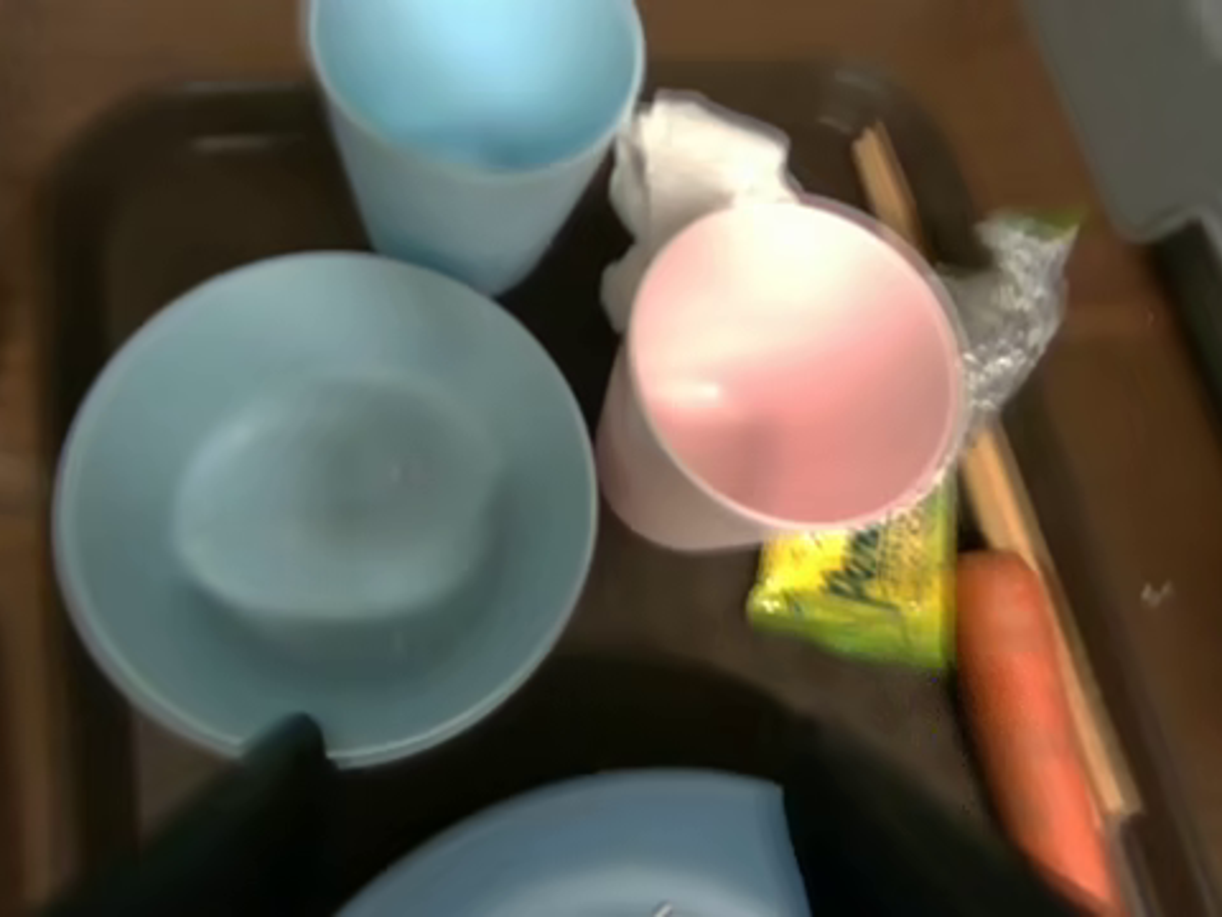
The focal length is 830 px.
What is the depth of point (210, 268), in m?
0.248
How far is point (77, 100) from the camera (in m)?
0.257
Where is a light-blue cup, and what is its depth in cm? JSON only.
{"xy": [479, 87], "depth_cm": 21.8}
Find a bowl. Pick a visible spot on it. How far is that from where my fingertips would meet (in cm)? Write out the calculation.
Where the fingertips would meet: pixel (547, 753), depth: about 9.5 cm
Bowl: pixel (327, 497), depth: about 23.4 cm
Ahead = object depth - fingertip depth = 23.4 - 9.5 = 13.9 cm
Right of the fingertips: about -6.4 cm
Down from the fingertips: about -2.3 cm
Total distance = sqrt(ahead^2 + right^2 + down^2) = sqrt(13.9^2 + (-6.4)^2 + (-2.3)^2) = 15.5 cm
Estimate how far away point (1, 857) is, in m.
0.199
